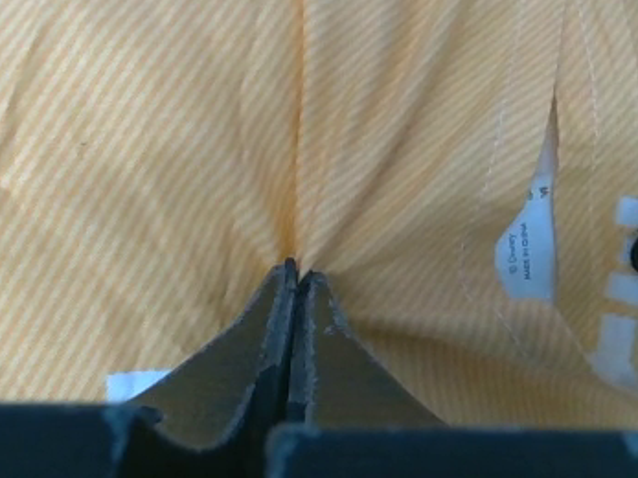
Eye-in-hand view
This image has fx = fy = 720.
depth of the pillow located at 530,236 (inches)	6.7
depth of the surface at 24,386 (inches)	5.3
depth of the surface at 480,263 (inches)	6.5
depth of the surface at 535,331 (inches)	6.5
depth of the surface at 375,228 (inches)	6.1
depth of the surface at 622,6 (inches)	7.0
